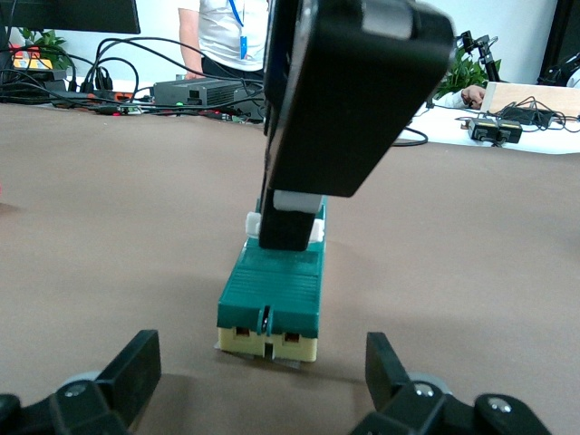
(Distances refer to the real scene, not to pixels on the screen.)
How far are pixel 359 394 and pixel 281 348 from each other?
0.04m

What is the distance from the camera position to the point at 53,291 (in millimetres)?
190

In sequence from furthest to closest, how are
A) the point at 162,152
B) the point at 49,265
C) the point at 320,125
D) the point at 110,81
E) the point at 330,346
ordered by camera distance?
the point at 110,81 → the point at 162,152 → the point at 49,265 → the point at 330,346 → the point at 320,125

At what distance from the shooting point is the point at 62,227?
253mm

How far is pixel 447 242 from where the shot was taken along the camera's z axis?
0.885 feet

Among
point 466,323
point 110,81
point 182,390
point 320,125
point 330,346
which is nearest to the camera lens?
point 320,125

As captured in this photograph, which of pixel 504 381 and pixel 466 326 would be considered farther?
pixel 466 326

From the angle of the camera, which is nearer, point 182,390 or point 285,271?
point 182,390

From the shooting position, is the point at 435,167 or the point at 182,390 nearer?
the point at 182,390

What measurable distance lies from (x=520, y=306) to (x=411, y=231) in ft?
0.32

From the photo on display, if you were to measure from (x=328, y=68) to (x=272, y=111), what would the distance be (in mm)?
67

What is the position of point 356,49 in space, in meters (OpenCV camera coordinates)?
(0.016, -0.042, 0.085)

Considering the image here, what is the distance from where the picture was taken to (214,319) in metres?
0.18

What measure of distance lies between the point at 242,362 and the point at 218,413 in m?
0.03

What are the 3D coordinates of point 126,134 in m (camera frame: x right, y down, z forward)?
(-0.251, -0.131, 0.527)

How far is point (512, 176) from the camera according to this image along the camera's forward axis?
1.465 ft

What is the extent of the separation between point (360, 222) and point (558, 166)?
0.41 metres

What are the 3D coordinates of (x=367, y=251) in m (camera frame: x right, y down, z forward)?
(0.053, 0.021, 0.249)

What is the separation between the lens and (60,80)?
85.4cm

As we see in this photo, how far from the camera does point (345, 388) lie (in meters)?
0.14

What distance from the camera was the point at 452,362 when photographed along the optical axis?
160mm

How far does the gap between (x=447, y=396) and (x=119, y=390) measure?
105 mm

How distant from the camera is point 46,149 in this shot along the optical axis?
0.43 meters
